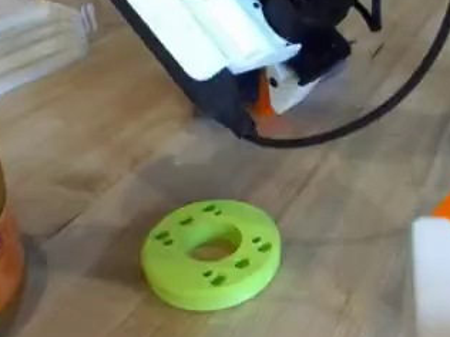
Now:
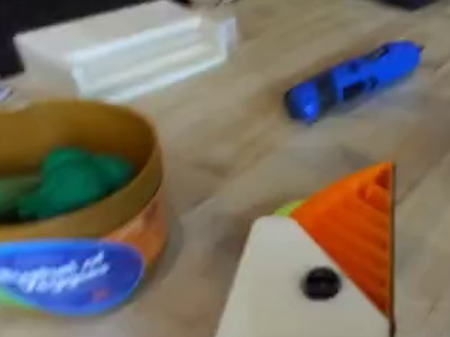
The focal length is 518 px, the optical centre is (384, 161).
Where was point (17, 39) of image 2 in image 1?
out of view
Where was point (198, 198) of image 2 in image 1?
[63, 217]
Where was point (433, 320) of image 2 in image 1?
[348, 315]
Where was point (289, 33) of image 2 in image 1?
hidden
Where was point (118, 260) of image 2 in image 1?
out of view
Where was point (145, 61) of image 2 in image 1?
out of view
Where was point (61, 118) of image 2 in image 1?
out of view
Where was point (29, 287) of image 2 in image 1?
out of view
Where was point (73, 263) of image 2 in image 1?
out of view
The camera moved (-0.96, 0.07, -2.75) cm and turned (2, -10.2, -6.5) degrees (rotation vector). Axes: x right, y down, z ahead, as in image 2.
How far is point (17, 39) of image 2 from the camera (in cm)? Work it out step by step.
In image 1: out of view, so can't triangulate
Depth ≈ 54.6 cm
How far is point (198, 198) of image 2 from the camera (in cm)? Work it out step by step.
In image 1: (63, 217)
Lens distortion: small
With the camera's turn undone = (63, 217) rotated by (-2, 10.2, 6.5) degrees = (173, 201)
Shift in x = 173 - 198 = -25 px
Pixels from centre = 173 - 384 = -211 px
Depth = (focal length × move right - pixels from centre × move ahead) / shift = (518 × (-0.96) - (-211) × (-2.75)) / (-25) = (-497.28 - 580.25) / (-25) = -1077.53 / (-25) = 43.1 cm
